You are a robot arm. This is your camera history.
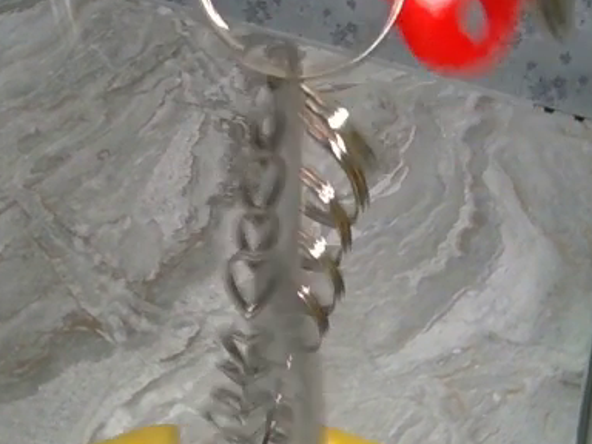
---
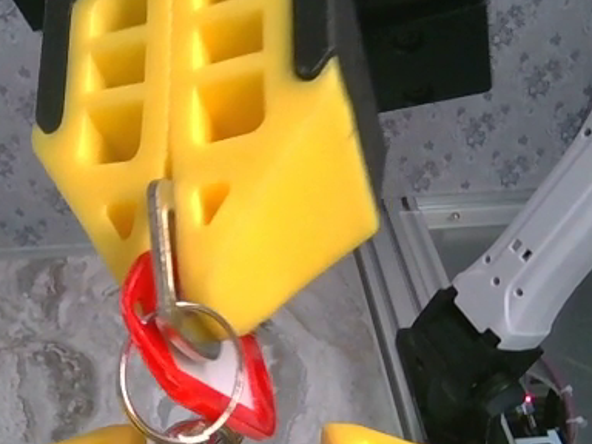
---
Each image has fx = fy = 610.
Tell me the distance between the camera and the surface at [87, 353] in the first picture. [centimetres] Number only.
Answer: 43.7
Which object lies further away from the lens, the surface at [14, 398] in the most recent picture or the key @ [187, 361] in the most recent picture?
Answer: surface at [14, 398] in the most recent picture
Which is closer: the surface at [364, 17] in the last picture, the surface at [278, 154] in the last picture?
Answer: surface at [278, 154] in the last picture
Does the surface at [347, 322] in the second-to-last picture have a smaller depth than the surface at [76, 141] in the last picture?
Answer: no
